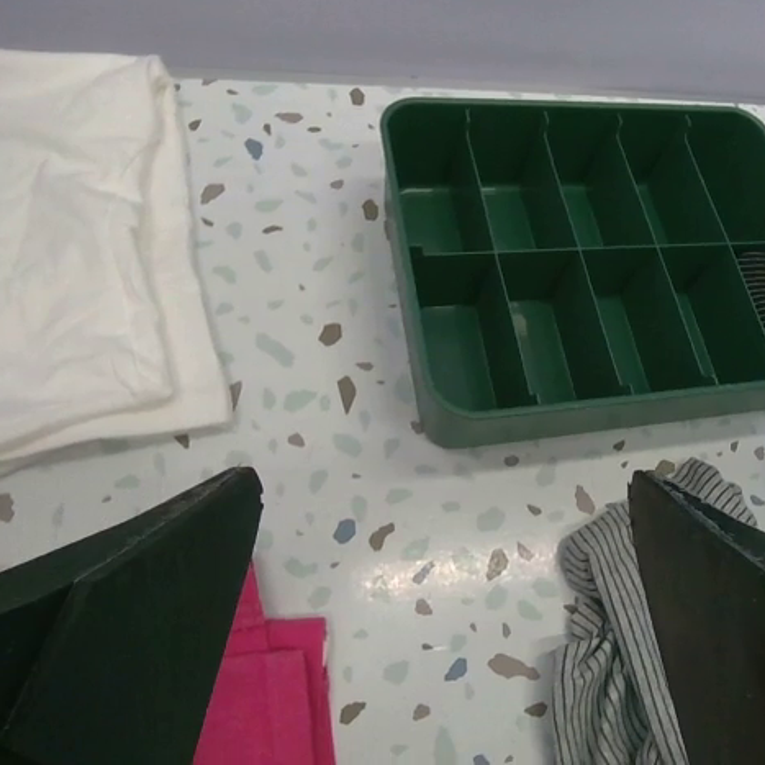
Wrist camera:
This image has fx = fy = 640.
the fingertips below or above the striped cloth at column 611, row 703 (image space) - above
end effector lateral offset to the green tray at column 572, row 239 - 7.4 centimetres to the right
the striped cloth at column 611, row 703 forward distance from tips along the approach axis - 2.0 centimetres
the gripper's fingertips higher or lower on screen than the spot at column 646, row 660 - higher
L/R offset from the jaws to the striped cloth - 8.3 centimetres to the right
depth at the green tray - 43.9 centimetres
